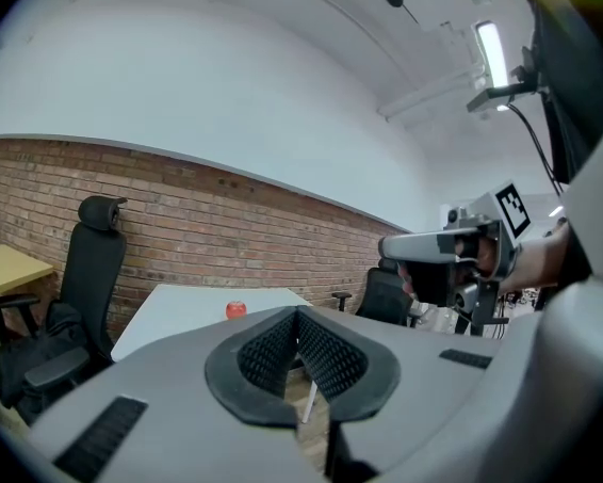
(1) For the log: distance between the apple @ (235, 309) and the table @ (182, 309)? Say it as you would aloud.
Solution: Nine inches
(2) How far would I have to move to get from point (261, 293) to point (428, 192) in a straight line? Say it as you would aloud.
Solution: One hundred thirty-eight inches
(3) How much distance lies between point (345, 168) and point (327, 293), point to point? Say it as you would aloud.
Solution: Forty-one inches
(4) what is distance between point (243, 106) and point (271, 173)
Say it as you would aloud.
Solution: Seventeen inches
(5) How far is the apple @ (235, 309) from me, looking through this camera? Say it as you would aloud.
Solution: Twenty inches
(6) Ranking point (186, 203) and the table @ (182, 309) by distance from the camera, which comes out farther?
Solution: Point (186, 203)
